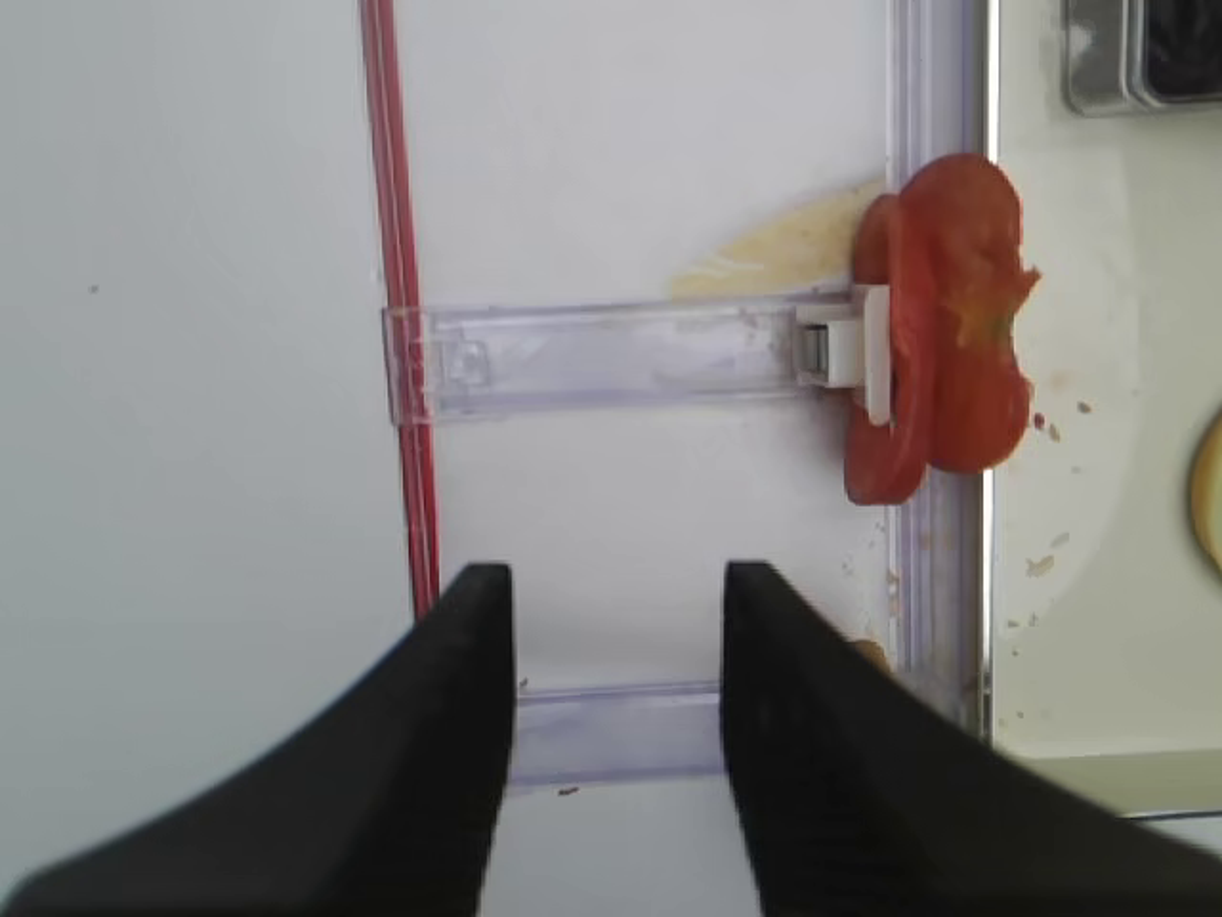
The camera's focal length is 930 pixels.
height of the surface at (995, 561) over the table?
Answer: 0.0 centimeters
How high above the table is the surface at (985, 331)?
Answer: 4.8 centimeters
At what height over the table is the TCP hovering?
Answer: 19.7 centimeters
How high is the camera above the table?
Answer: 31.1 centimeters
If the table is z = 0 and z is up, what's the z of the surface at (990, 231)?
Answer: 5.2 centimeters
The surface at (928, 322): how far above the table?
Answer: 4.6 centimeters
